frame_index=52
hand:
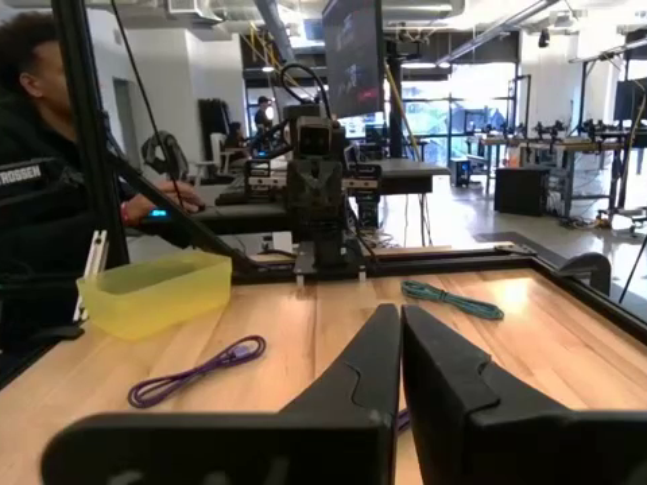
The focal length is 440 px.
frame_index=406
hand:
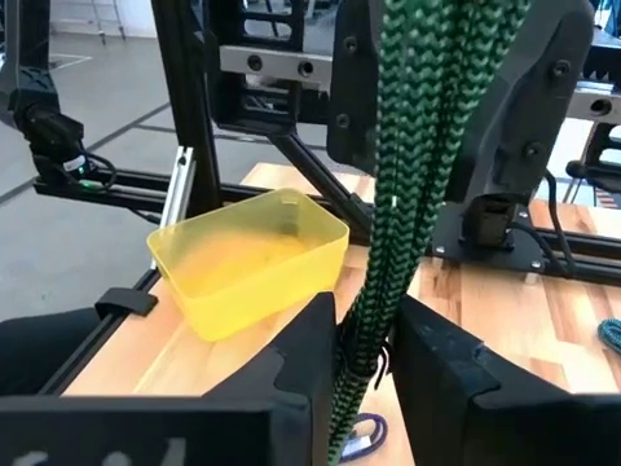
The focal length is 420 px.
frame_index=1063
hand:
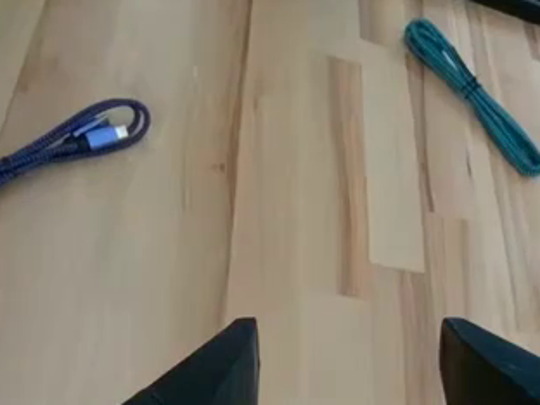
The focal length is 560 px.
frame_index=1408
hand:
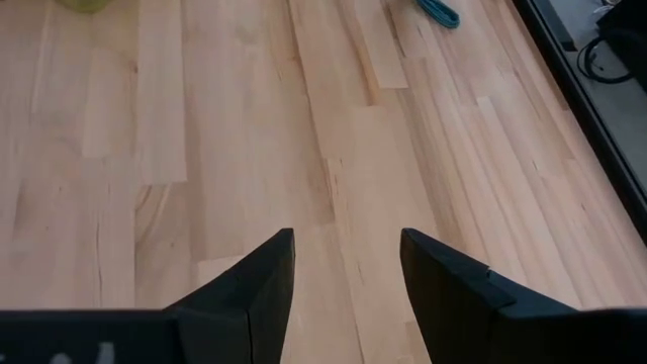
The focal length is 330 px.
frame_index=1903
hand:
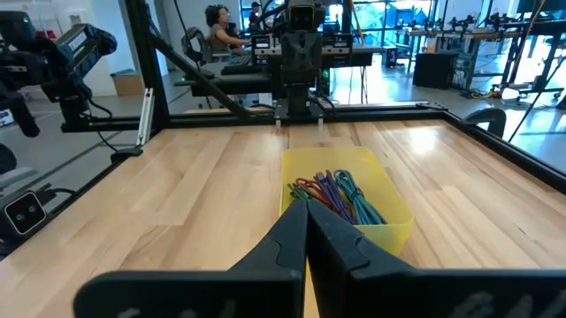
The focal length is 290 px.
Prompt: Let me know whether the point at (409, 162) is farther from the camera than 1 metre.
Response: No

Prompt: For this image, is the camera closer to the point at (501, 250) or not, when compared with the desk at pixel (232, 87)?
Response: Yes

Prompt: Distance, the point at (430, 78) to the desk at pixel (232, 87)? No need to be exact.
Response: 4.7 metres

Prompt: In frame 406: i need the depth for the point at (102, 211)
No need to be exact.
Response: 2.1 metres

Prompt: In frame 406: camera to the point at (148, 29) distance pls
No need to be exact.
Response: 4.8 metres

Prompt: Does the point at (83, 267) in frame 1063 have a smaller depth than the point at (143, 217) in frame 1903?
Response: Yes

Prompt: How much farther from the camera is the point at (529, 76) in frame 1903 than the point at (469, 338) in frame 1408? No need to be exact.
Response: 4.2 metres

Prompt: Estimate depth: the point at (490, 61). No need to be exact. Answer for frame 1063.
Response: 0.5 metres

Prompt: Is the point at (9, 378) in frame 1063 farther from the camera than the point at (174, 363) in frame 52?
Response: No

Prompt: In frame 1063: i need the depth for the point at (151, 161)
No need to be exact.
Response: 0.4 metres

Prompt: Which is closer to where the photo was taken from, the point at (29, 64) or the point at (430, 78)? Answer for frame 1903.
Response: The point at (29, 64)

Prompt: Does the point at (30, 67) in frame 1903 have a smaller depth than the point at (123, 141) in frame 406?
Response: Yes

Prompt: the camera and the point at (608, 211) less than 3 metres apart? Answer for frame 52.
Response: No

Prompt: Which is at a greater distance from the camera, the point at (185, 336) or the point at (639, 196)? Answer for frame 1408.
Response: The point at (639, 196)

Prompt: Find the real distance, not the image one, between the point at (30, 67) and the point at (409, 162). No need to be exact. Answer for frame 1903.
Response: 0.8 metres

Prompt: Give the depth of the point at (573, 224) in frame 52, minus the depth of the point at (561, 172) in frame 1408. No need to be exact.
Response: 4.1 metres

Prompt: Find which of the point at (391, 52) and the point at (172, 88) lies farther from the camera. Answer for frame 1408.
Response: The point at (391, 52)

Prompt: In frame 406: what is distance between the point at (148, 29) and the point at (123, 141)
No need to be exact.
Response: 2.7 metres

